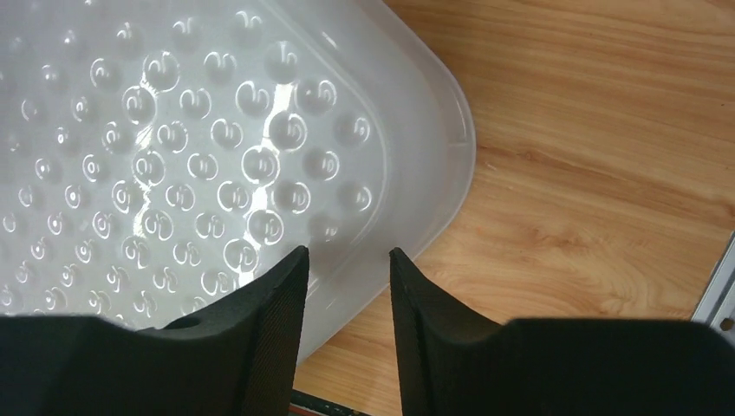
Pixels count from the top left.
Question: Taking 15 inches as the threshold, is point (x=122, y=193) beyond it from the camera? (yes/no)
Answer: No.

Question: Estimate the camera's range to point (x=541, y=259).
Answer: 11 inches.

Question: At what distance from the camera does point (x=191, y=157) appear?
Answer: 7 inches.

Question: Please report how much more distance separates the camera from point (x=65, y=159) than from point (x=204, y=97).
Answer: 1 inch.

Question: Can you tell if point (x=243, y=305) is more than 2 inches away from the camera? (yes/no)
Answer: Yes.

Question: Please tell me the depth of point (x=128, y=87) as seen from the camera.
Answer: 7 inches.

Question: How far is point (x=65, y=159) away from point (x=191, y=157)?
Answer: 3 inches.

